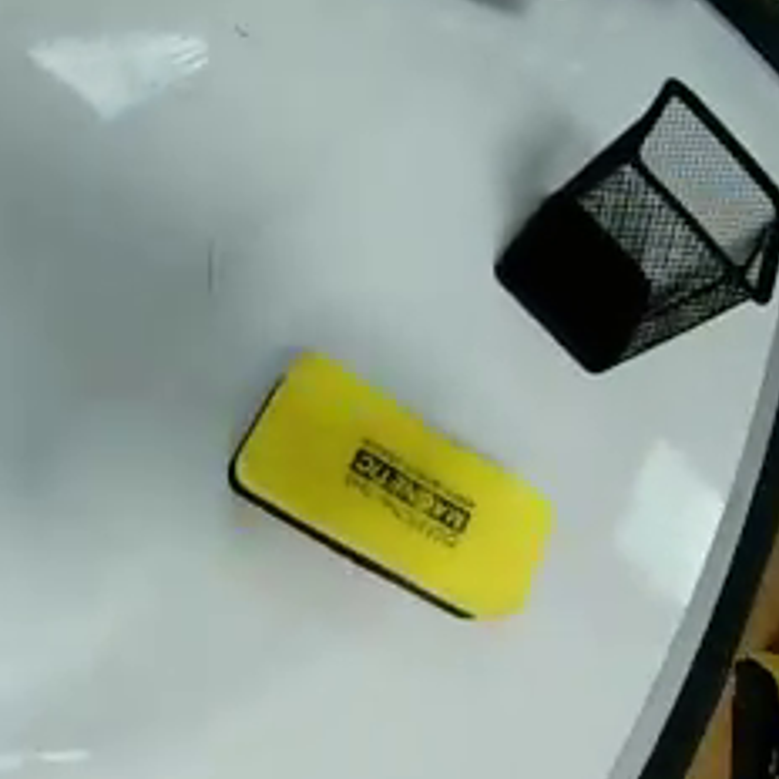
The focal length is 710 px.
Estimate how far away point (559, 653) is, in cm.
25.7
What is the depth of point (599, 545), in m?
0.28
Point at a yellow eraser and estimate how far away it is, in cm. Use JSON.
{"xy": [334, 454], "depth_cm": 22.1}
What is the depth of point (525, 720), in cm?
24.2
